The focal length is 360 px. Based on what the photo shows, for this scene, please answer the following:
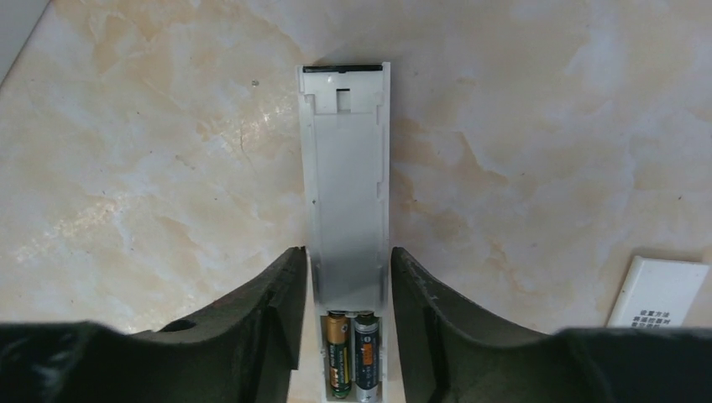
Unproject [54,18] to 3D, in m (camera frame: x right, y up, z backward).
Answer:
(-0.110, 0.067, -0.131)

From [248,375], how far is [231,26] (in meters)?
0.116

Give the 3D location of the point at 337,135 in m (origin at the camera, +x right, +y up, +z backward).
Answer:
(-0.006, 0.022, -0.116)

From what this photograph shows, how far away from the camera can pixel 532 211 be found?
14.6 centimetres

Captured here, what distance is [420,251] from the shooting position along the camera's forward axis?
155 millimetres

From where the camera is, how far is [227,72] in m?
0.134

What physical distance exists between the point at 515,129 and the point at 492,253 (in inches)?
2.07

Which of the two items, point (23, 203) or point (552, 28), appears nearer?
point (552, 28)

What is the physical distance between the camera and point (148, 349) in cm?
4.0

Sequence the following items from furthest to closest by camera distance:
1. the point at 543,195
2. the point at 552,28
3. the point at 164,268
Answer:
the point at 164,268, the point at 543,195, the point at 552,28

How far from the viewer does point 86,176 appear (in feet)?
0.501

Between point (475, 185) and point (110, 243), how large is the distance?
0.534 feet

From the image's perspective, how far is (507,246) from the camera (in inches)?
6.00

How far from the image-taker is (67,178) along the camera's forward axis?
153 millimetres

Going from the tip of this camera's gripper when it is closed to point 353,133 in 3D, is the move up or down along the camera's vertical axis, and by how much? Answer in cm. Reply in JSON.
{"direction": "up", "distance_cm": 4.3}

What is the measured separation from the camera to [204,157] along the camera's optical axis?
0.146m

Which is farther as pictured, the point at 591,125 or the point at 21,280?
the point at 21,280

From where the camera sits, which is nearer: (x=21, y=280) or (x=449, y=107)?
(x=449, y=107)

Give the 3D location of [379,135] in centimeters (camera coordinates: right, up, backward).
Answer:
(0.7, 2.2, -11.5)

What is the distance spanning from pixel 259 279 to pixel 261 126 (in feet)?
0.208

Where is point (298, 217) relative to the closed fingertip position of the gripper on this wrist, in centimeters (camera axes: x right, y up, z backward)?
(-2.0, 1.5, -0.4)

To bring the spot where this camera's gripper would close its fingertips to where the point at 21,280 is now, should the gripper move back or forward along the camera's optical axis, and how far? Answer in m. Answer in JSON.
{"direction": "forward", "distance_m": 0.025}

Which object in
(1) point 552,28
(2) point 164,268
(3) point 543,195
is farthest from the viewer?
(2) point 164,268

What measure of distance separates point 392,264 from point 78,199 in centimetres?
13.9

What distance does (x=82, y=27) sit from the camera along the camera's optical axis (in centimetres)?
13.1

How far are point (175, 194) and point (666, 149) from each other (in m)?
0.194

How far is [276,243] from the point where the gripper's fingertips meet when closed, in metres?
0.032
